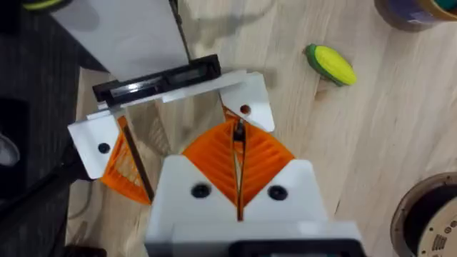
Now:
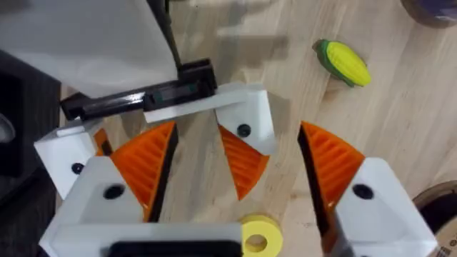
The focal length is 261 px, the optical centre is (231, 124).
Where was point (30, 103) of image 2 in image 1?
[35, 126]
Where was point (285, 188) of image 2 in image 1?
hidden
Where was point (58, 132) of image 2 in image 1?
[87, 116]
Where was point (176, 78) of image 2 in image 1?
[187, 63]
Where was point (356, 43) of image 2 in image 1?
[341, 48]
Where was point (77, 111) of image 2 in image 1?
[106, 93]
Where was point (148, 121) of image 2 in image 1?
[164, 101]
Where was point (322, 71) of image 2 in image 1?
[312, 73]
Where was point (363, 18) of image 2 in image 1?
[346, 26]
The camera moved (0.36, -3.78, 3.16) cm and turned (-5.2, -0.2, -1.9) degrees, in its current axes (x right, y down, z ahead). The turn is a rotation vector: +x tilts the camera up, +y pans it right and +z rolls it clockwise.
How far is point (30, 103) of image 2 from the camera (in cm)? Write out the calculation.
Match in image 1: (35, 126)
Lens distortion: small
Corrected for the turn = (35, 126) rotated by (5.2, 0.2, 1.9) degrees = (36, 96)
Disparity in y = 96 − 103 = -7 px, too small to triangulate
Depth by eye ≈ 117.9 cm
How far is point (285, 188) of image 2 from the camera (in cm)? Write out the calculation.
Match in image 1: hidden, so can't triangulate
Depth by eye ≈ 41.8 cm
